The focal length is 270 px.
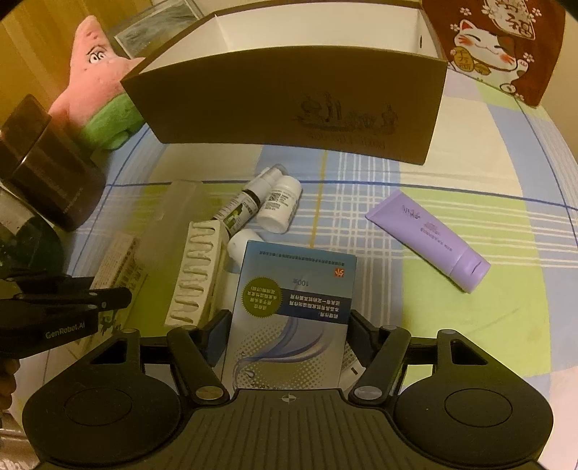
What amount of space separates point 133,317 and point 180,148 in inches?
8.67

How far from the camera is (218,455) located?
3.8cm

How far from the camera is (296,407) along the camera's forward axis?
5.3 cm

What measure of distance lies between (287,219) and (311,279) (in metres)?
0.099

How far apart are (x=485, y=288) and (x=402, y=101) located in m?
0.165

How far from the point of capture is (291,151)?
0.901ft

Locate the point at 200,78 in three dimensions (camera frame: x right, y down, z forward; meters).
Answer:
(-0.085, -0.164, 0.211)

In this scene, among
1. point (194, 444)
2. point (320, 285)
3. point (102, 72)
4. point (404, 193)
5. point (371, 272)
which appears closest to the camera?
point (194, 444)

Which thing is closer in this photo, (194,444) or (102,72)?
(194,444)

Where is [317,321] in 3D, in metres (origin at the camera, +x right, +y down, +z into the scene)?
(0.013, 0.033, 0.124)

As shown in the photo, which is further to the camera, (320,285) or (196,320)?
(196,320)

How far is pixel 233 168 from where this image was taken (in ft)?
0.919

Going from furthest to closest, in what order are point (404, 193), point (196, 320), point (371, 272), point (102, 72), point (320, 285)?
point (102, 72), point (404, 193), point (371, 272), point (196, 320), point (320, 285)

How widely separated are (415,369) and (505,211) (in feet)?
0.589

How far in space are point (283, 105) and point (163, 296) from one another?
20.7 cm

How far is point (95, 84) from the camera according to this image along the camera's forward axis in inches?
10.10

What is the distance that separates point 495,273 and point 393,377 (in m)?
0.185

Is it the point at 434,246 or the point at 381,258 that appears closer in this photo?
the point at 434,246

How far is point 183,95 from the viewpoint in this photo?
0.237 metres

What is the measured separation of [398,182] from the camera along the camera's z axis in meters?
0.234

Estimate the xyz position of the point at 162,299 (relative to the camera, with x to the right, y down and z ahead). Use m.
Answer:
(-0.115, 0.044, 0.224)

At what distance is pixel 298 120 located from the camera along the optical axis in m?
0.238

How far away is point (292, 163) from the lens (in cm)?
26.7
